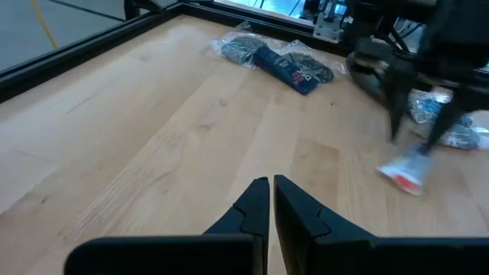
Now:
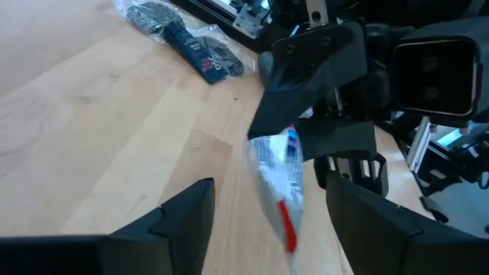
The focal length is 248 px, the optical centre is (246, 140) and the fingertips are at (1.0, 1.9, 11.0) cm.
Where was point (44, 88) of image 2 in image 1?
[178, 124]
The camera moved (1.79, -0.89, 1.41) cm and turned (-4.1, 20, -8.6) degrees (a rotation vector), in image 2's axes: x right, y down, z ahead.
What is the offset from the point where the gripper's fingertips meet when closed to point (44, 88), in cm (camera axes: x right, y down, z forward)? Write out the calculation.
Match in image 1: (178, 124)
Lens distortion: small
Without the rotation = (178, 124) rotated by (4.1, -20, 8.6) degrees = (75, 82)
Disparity in x = 75 - 44 = 31 px
Pixels from centre = 75 - 246 = -171 px
Depth = (focal length · move right - pixels from centre · move ahead) / disparity = (248 · 1.79 - (-171) · 1.41) / 31 = (443.92 - (-241.11)) / 31 = 685.03 / 31 = 22.1 cm
Right of the camera ≈ -18.2 cm
Down from the camera ≈ -4.6 cm
From the fingertips = (right, down, depth) - fingertips = (-18.2, -4.6, 22.1) - (1.0, 1.9, 11.0) = (-19.2, -6.5, 11.1) cm
If I closed now, would that point be between the fingertips? no
